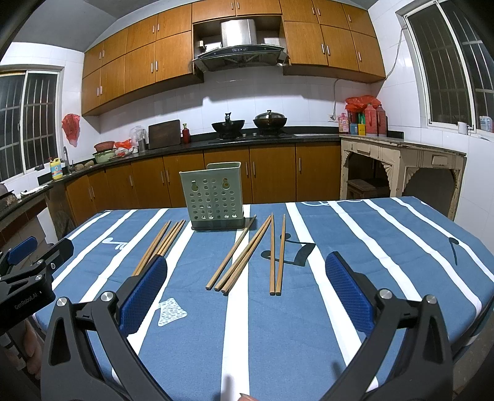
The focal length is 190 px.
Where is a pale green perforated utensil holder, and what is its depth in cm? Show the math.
Pixel: (213, 196)
Opposite edges: (186, 203), (242, 193)
Apparent span = √((242 − 186)² + (203 − 193)²) = 57 px
Physical span ≈ 13.1 cm
Depth = focal length × physical span ÷ apparent span = 190 × 13.1 ÷ 57 = 43.7 cm
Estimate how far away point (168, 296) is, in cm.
24.5
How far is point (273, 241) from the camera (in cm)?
37.1
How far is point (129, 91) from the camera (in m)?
1.508
